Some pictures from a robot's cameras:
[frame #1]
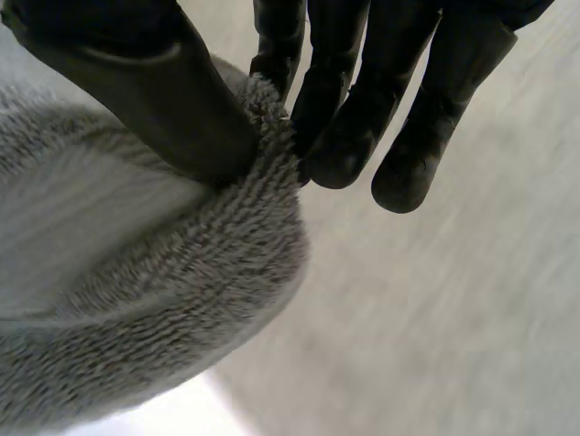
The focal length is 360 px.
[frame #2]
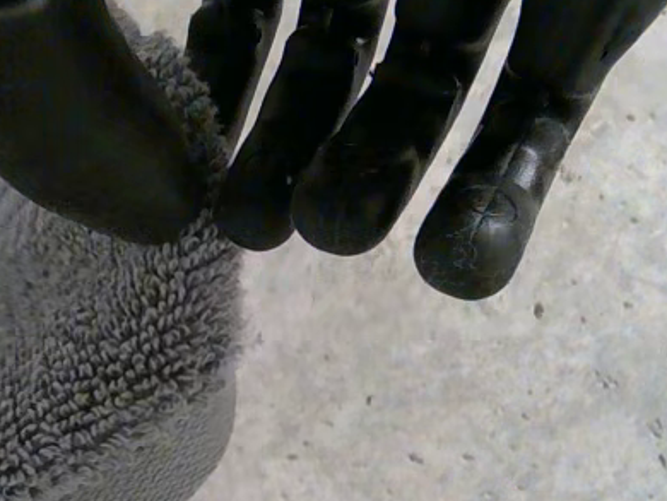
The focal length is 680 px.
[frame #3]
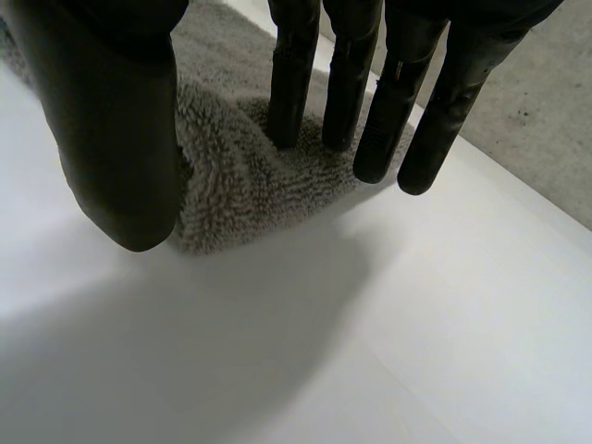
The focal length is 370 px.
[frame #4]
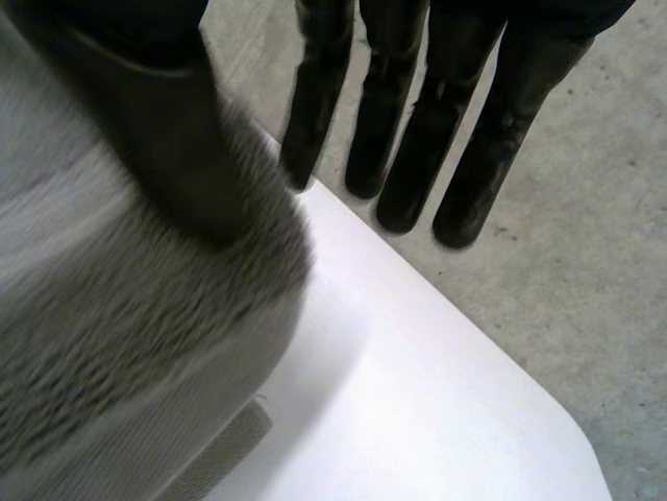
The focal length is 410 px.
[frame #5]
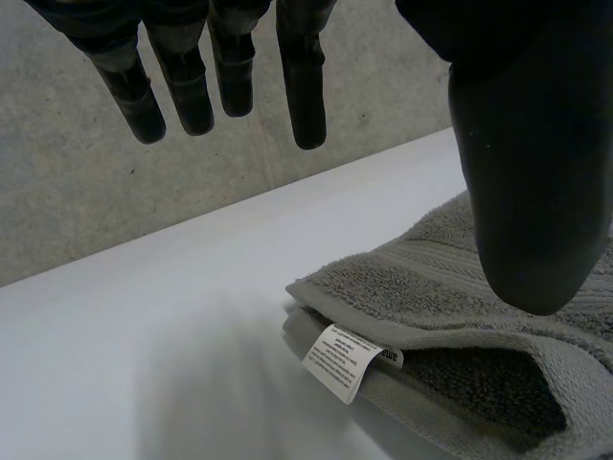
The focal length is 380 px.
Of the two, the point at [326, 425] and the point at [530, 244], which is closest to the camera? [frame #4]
point at [326, 425]
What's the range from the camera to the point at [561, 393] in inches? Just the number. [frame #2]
20.9
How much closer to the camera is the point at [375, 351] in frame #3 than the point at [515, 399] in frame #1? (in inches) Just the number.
13.0
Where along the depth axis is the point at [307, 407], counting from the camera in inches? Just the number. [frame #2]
20.9
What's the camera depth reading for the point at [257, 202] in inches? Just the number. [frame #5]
24.4
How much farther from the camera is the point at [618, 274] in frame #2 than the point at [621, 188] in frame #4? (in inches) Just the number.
4.3
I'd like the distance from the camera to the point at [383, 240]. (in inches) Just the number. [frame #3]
7.4
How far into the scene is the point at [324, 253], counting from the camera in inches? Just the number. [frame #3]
6.5
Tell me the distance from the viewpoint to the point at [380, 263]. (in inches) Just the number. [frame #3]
6.9
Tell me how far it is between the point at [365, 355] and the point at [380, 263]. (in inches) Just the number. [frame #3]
2.1
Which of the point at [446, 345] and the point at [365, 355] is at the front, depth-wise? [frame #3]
point at [365, 355]
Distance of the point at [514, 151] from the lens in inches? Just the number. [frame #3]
22.0
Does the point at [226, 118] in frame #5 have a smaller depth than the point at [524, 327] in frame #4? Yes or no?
No.
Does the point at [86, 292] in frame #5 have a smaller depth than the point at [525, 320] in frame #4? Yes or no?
Yes.
